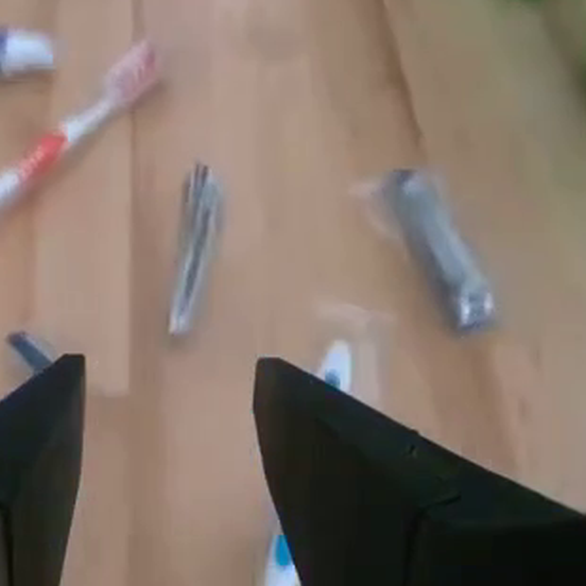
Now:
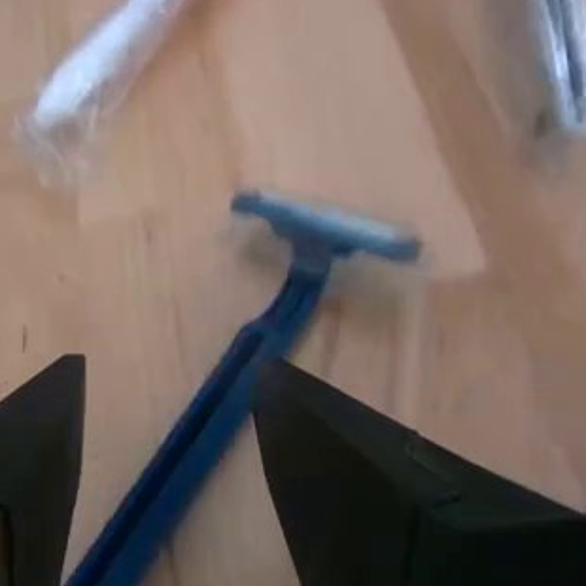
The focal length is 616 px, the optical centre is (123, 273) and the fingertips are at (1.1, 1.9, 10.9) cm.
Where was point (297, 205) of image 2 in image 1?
[38, 348]
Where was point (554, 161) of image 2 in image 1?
[180, 342]
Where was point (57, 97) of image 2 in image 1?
out of view
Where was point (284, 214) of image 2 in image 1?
[33, 352]
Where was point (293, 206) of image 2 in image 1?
[40, 348]
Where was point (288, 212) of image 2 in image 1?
[36, 351]
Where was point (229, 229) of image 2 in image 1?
[5, 353]
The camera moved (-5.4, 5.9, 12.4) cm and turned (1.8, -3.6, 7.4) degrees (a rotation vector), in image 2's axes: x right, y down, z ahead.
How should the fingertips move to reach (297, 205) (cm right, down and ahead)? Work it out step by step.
Same point in image 1: (38, 348)
Lens distortion: small
With the camera's turn undone = (38, 348) rotated by (-1.8, 3.6, -7.4) degrees = (88, 375)
Parallax in x = 88 − 297 = -209 px
Pixels from centre = 88 − 123 = -35 px
Depth = (focal length × move right − pixels from centre × move ahead) ÷ parallax = (616 × (-5.4) − (-35) × 12.4) ÷ (-209) = (-3326.4 − (-434)) ÷ (-209) = -2892.4 ÷ (-209) = 13.8 cm
Right of the camera = (x − centre x) × depth ÷ focal length = (297 − 123) × 13.8 ÷ 616 = 3.9 cm
Down from the camera = (y − centre y) × depth ÷ focal length = (205 − 273) × 13.8 ÷ 616 = -1.5 cm
Offset = (right, down, depth) − fingertips = (3.9, -1.5, 13.8) − (1.1, 1.9, 10.9) = (2.8, -3.4, 2.9) cm
Between the fingers? no
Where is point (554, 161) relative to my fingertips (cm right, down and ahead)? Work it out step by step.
Same point in image 1: (180, 342)
Lens distortion: small
With the camera's turn undone = (180, 342) rotated by (-1.8, 3.6, -7.4) degrees = (229, 352)
Parallax in x = 229 − 554 = -325 px
Pixels from centre = 229 − 123 = 106 px
Depth = (focal length × move right − pixels from centre × move ahead) ÷ parallax = (616 × (-5.4) − 106 × 12.4) ÷ (-325) = (-3326.4 − 1314.4) ÷ (-325) = -4640.8 ÷ (-325) = 14.3 cm
Right of the camera ≈ 10.2 cm
Down from the camera ≈ -2.6 cm
Offset = (right, down, depth) − fingertips = (10.2, -2.6, 14.3) − (1.1, 1.9, 10.9) = (9.1, -4.5, 3.4) cm
Between the fingers? no
